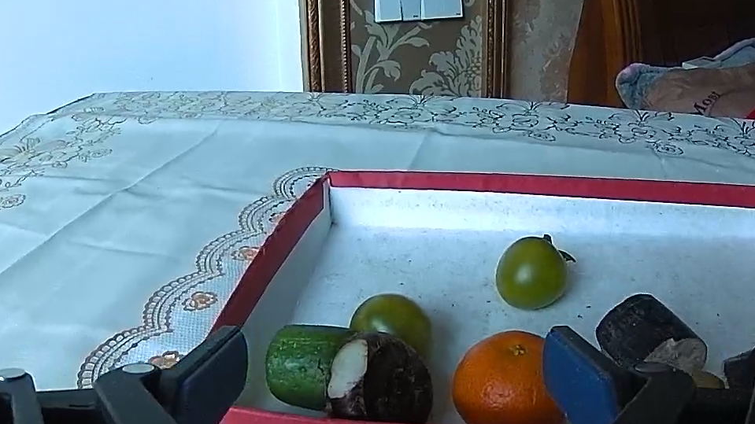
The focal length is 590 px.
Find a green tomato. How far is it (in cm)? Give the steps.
Location: (531, 276)
Endpoints: (524, 308), (540, 237)
Apparent size = sqrt((540 - 524)**2 + (308 - 237)**2) = 73 px
Actual size ~ 3.5 cm
Distance from the camera = focal length * actual size / apparent size = 590 * 3.5 / 73 = 28.3 cm
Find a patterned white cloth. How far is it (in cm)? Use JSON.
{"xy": [85, 244], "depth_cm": 34.2}
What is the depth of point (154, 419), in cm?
7.9
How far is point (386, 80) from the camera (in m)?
1.008
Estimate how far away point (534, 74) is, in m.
1.239
